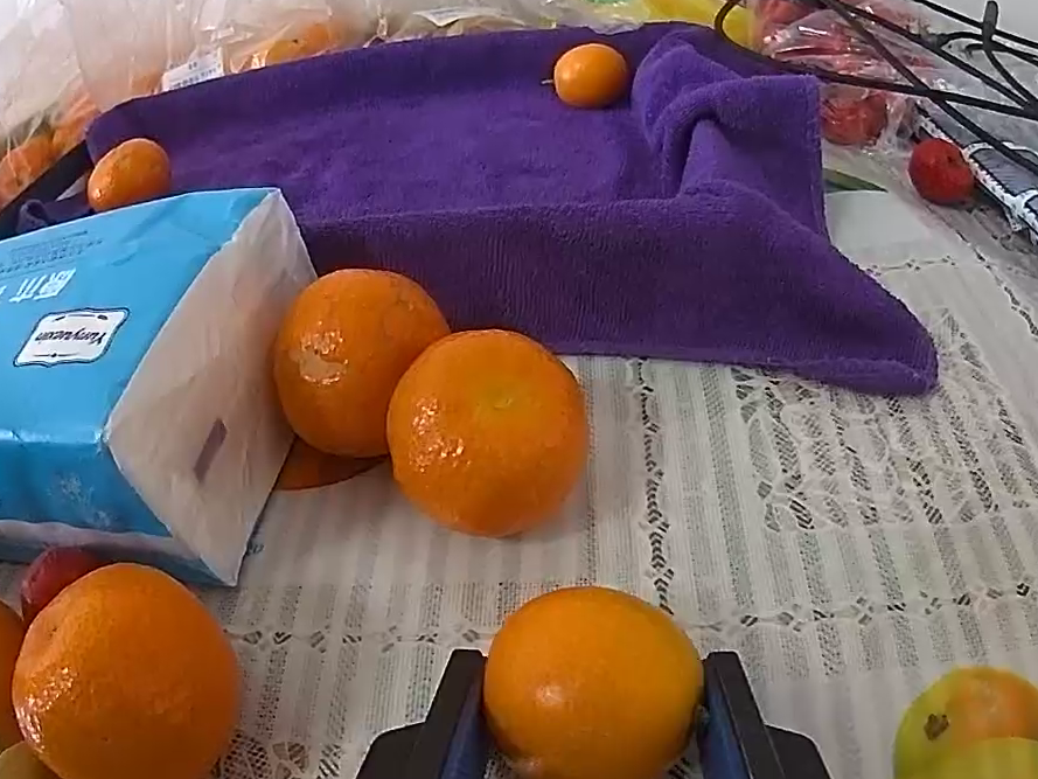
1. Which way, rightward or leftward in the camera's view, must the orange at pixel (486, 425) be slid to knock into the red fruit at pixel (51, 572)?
leftward
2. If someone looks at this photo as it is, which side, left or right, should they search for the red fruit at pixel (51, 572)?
left
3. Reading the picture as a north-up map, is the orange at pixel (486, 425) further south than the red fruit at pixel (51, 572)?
no
